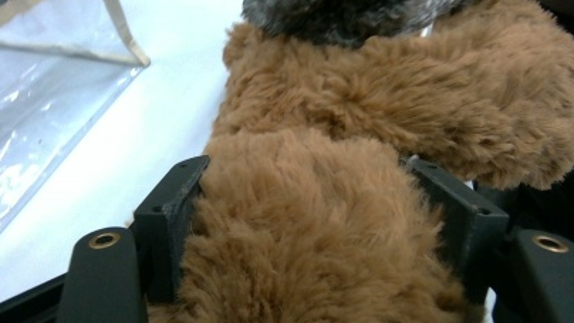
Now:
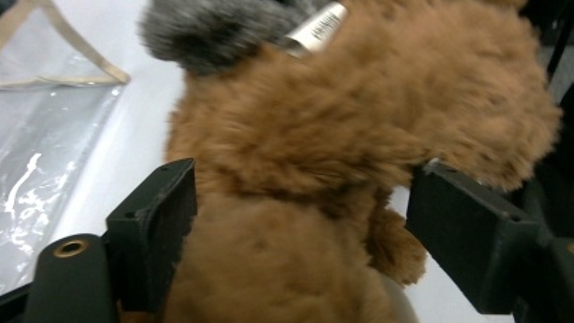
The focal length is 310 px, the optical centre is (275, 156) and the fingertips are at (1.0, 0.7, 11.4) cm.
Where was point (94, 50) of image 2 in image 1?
[127, 26]
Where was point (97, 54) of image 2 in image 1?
[128, 31]
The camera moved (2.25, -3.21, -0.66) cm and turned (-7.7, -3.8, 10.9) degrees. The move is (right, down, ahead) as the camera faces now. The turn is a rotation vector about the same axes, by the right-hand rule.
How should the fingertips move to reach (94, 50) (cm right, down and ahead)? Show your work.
Same point in image 1: (127, 26)
Lens distortion: small
With the camera's turn undone = (127, 26) rotated by (7.7, 3.8, -10.9) degrees = (117, 10)
Disparity in y = 10 − 50 = -40 px
Pixels from centre = 10 − 156 = -146 px
Depth = (focal length × move down − pixels from centre × move ahead) ÷ disparity = (310 × (-3.21) − (-146) × (-0.66)) ÷ (-40) = (-995.1 − 96.36) ÷ (-40) = -1091.46 ÷ (-40) = 27.3 cm
Right of the camera ≈ -16.2 cm
Down from the camera ≈ -9.4 cm
From the fingertips = (right, down, depth) − fingertips = (-16.2, -9.4, 27.3) − (1.0, 0.7, 11.4) = (-17.2, -10.1, 15.9) cm
Between the fingers? no
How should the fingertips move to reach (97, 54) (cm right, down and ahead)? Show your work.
Same point in image 1: (128, 31)
Lens distortion: small
With the camera's turn undone = (128, 31) rotated by (7.7, 3.8, -10.9) degrees = (119, 15)
Disparity in y = 15 − 54 = -39 px
Pixels from centre = 15 − 156 = -141 px
Depth = (focal length × move down − pixels from centre × move ahead) ÷ disparity = (310 × (-3.21) − (-141) × (-0.66)) ÷ (-39) = (-995.1 − 93.06) ÷ (-39) = -1088.16 ÷ (-39) = 27.9 cm
Right of the camera ≈ -16.3 cm
Down from the camera ≈ -9.3 cm
From the fingertips = (right, down, depth) − fingertips = (-16.3, -9.3, 27.9) − (1.0, 0.7, 11.4) = (-17.3, -10.0, 16.5) cm
Between the fingers? no
